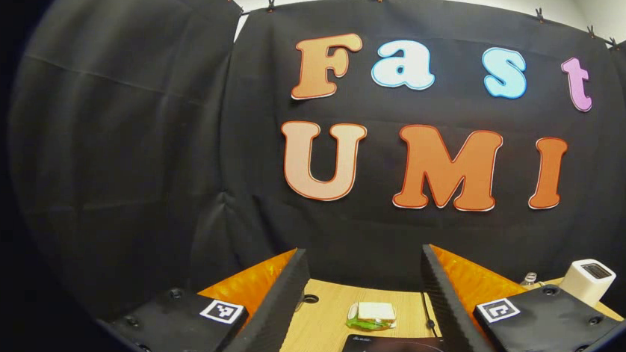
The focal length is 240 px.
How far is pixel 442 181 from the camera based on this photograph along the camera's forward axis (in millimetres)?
688

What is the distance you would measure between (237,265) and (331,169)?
59.2cm

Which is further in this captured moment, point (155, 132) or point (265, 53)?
point (265, 53)

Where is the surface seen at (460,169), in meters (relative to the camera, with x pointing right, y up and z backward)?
(0.469, 0.011, -0.662)

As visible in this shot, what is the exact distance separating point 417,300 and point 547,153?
73.2 centimetres

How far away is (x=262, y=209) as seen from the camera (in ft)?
3.103

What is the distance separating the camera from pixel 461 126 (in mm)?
644

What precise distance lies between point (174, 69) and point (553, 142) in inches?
52.46

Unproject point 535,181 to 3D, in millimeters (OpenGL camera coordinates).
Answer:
(734, -58, -542)

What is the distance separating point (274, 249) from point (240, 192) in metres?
0.293

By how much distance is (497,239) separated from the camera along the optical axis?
2.050ft

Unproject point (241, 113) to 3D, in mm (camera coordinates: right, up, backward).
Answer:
(-302, 276, -925)

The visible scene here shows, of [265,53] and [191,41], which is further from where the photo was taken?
[265,53]

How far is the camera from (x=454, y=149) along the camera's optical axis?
0.662 m

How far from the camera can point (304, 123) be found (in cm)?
84.3

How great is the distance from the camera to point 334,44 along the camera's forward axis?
0.816 meters

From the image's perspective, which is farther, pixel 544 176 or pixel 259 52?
pixel 259 52

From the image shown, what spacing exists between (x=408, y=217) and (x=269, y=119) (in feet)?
2.175

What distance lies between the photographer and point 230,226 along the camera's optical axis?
89.3cm

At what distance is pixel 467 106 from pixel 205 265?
1108 mm

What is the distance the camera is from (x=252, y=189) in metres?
0.941
